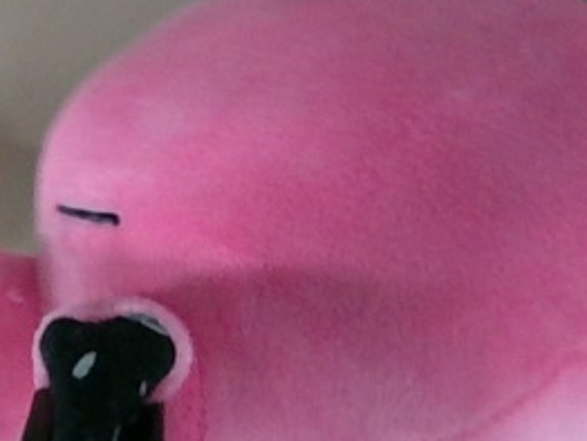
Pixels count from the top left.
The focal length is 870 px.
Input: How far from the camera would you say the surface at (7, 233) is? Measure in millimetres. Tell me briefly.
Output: Looks like 527 mm.
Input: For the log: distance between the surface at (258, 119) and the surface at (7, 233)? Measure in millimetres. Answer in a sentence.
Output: I'd say 365 mm.
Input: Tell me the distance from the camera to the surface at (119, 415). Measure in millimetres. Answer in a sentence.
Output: Its depth is about 137 mm.
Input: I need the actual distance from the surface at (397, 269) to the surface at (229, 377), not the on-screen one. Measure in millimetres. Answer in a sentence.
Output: They're about 43 mm apart.
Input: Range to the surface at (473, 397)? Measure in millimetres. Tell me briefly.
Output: Close to 199 mm.
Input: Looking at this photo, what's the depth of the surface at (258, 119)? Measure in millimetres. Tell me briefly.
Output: 206 mm or so.
